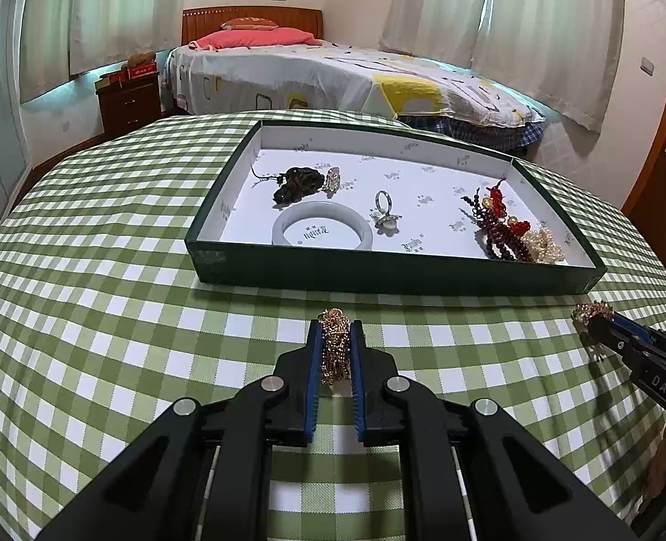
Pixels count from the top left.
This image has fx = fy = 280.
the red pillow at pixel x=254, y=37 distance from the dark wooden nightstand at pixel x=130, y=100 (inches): 37.4
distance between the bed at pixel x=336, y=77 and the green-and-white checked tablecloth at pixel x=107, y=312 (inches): 22.9
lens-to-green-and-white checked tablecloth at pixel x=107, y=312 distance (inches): 5.4
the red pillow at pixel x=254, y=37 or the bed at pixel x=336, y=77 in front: bed
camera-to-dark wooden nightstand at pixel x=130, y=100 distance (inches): 50.0
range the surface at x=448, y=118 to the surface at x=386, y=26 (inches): 69.5
